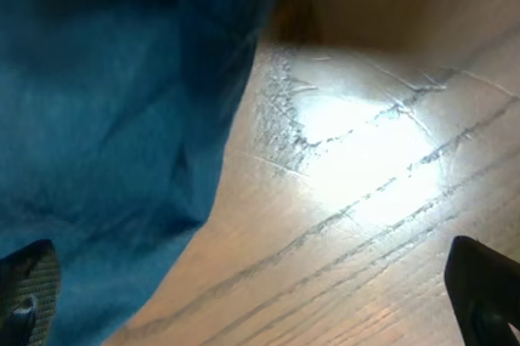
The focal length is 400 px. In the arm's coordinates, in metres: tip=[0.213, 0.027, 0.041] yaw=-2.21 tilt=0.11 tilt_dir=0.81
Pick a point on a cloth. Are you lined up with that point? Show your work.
Cloth: at (62, 21)
Going straight down, the gripper lands at: (267, 160)
Offset right in the image: about -0.067 m
Offset up in the image: about 0.050 m
Image right, in the arm's axes = (cos(yaw), sin(yaw)) = (cos(-2.21), sin(-2.21)) = (-0.597, -0.803)
Image up, in the arm's axes = (-sin(yaw), cos(yaw)) = (0.803, -0.597)
Move = offset right * image right + offset up * image up = -0.067 * (-0.597, -0.803) + 0.050 * (0.803, -0.597) = (0.080, 0.024) m
Goal = tip + move = (0.213, 0.027) + (0.080, 0.024) = (0.293, 0.051) m
Distance to move = sqrt(0.080^2 + 0.024^2) = 0.084 m
Lined up (within 0.02 m)? 0.084 >= 0.02, so no
